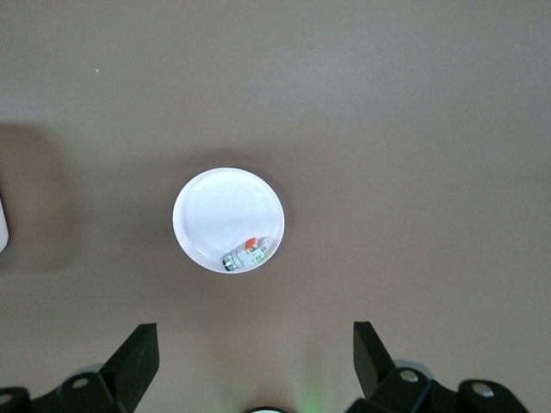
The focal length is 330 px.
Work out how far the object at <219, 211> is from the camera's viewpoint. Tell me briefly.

56.1 cm or so.

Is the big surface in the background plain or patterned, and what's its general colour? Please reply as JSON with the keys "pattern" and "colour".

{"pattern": "plain", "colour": "greyish beige"}

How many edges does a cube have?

Twelve edges.

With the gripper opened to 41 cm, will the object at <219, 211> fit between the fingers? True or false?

true

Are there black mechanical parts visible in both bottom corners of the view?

Yes, on both sides.

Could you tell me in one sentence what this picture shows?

A robot's wrist or gripper camera looks down at a plain greyish surface with a round white dish holding a small object, while dark gripper parts show along the bottom edge.

